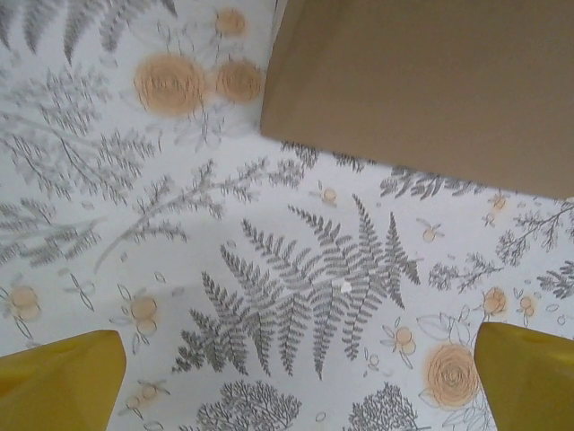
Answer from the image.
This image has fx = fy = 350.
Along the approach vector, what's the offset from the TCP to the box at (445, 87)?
~8.2 cm.
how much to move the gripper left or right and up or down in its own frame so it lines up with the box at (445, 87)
Right 6.1 cm / up 5.7 cm.
